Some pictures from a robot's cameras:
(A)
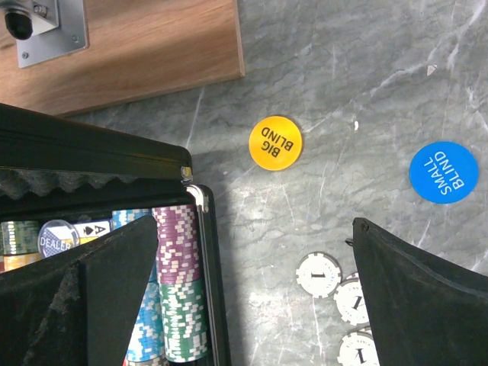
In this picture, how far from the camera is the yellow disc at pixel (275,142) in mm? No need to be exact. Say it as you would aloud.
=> Three hundred two millimetres
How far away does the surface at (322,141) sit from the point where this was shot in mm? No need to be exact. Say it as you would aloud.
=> Two hundred ninety-three millimetres
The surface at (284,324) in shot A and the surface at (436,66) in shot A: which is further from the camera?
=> The surface at (284,324) in shot A
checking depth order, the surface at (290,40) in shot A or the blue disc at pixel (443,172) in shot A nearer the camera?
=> The blue disc at pixel (443,172) in shot A
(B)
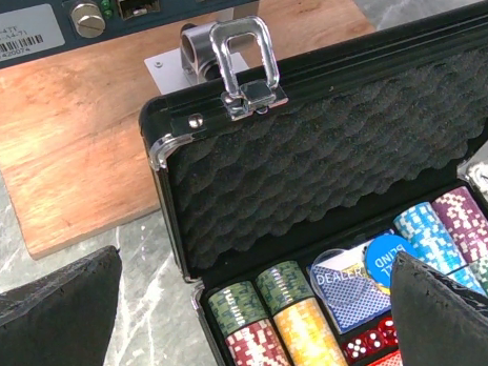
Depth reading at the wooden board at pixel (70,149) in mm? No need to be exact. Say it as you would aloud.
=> Four hundred fifty-six millimetres
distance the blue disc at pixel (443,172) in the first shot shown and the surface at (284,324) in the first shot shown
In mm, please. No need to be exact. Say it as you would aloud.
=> One hundred ninety-two millimetres
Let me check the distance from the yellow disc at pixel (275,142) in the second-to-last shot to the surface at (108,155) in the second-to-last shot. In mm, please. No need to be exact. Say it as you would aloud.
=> One hundred fifty-two millimetres
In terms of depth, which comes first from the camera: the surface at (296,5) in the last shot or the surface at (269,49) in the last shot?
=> The surface at (269,49) in the last shot
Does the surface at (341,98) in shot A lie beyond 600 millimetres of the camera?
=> No
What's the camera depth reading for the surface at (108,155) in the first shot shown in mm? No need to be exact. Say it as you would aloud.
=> One hundred ninety-seven millimetres
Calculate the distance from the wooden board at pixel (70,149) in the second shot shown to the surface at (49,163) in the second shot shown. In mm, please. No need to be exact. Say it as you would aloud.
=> Twenty-four millimetres
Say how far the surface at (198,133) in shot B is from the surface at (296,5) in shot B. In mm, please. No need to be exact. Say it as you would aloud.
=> Four hundred seventeen millimetres
